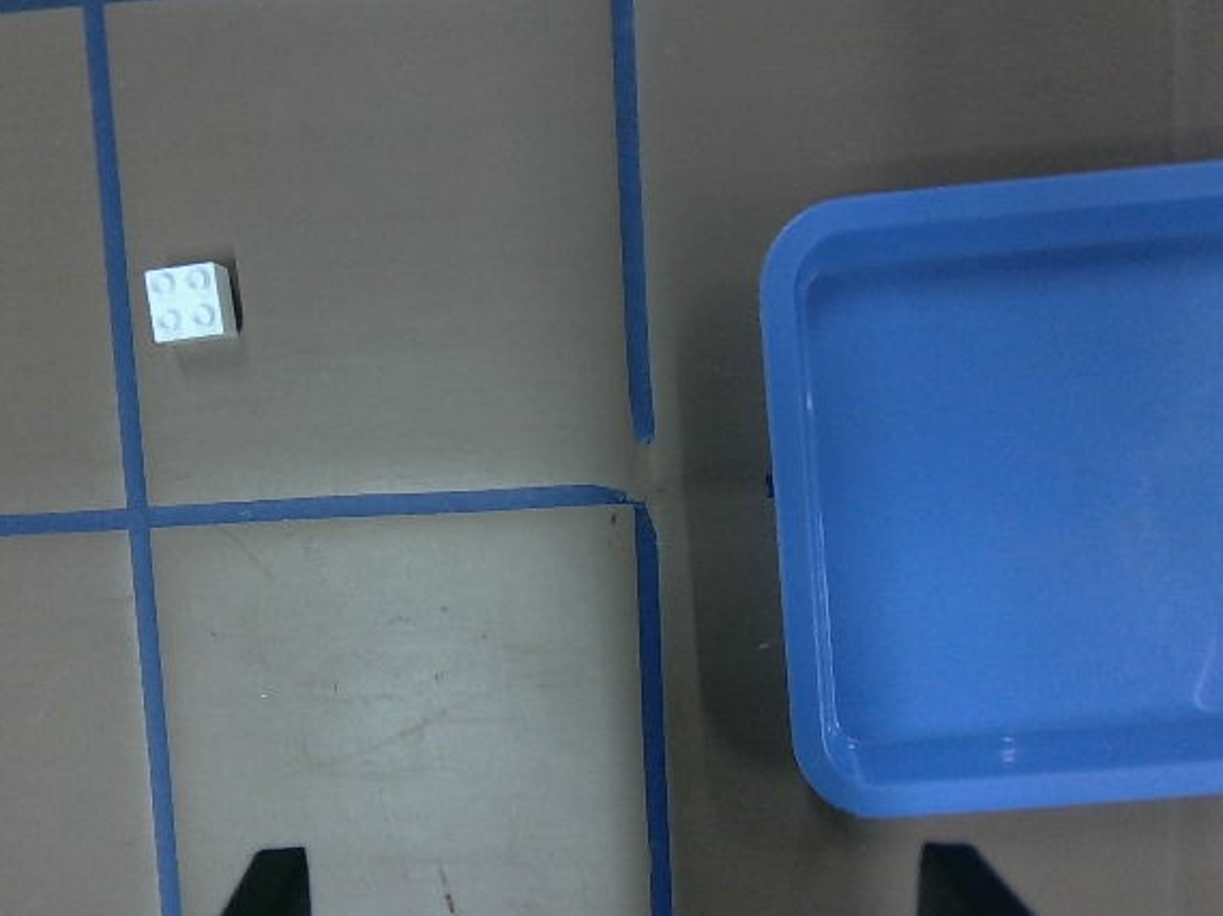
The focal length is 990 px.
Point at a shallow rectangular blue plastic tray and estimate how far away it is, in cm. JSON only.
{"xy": [996, 355], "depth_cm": 44.5}
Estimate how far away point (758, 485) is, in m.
0.458
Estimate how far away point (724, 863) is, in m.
0.475
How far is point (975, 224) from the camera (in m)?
0.414
